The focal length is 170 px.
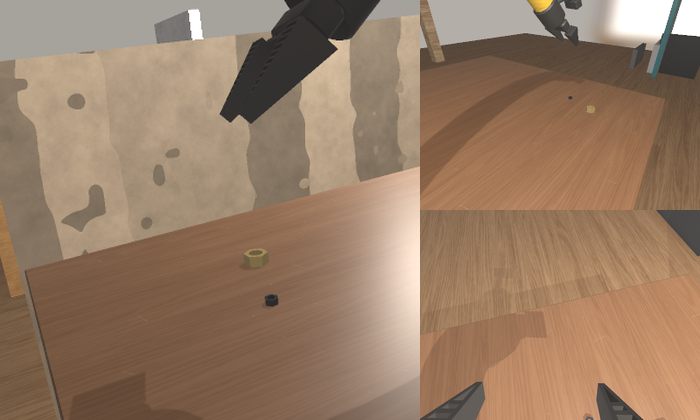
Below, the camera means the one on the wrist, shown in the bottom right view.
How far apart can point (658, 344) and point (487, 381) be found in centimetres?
30.4

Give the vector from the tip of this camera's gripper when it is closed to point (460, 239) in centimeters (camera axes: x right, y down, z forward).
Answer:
(-84.4, -69.6, 135.8)

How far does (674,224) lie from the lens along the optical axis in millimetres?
1324

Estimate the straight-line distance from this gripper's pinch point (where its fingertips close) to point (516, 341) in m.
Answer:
0.233

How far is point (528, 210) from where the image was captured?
160.7 cm

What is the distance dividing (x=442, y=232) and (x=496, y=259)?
680 mm

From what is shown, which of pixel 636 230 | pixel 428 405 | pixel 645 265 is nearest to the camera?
pixel 428 405

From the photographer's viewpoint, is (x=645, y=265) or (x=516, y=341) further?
(x=645, y=265)

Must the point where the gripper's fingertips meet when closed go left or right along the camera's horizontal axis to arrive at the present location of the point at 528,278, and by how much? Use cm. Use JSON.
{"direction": "left", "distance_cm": 21.7}

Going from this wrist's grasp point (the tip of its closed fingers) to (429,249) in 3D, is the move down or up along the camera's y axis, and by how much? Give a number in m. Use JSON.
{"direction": "up", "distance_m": 0.594}

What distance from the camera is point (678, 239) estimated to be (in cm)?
129.5

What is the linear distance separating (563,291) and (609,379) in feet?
2.917

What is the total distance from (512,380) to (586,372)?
0.124m

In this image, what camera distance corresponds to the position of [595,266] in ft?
3.982

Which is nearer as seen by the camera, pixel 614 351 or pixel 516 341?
pixel 614 351

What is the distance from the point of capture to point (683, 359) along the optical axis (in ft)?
0.934

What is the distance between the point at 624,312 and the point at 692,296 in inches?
5.69

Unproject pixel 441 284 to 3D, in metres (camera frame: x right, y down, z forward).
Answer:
(-0.855, -0.217, 1.218)

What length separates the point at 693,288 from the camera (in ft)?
1.152

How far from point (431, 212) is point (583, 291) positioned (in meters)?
1.784

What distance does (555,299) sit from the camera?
1099 millimetres

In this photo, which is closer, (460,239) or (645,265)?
(645,265)

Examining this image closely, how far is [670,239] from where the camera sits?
130.3cm

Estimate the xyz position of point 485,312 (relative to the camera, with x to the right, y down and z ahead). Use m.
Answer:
(-0.480, -0.018, 1.084)

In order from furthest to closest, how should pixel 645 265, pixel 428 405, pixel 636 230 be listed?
pixel 636 230 → pixel 645 265 → pixel 428 405

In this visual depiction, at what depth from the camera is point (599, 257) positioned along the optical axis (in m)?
1.257

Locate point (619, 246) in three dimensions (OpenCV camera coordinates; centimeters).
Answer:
(46.0, -53.1, 129.9)
